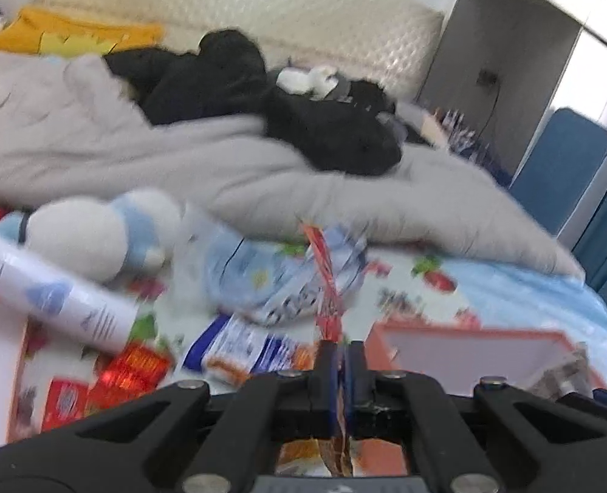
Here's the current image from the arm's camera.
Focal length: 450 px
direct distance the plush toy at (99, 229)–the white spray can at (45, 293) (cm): 10.8
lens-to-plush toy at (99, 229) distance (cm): 49.2
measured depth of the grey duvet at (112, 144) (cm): 72.5
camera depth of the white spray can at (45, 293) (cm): 41.3
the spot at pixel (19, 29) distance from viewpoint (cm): 132.7
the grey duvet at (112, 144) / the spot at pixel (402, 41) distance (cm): 160.2
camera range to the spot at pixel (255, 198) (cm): 72.5
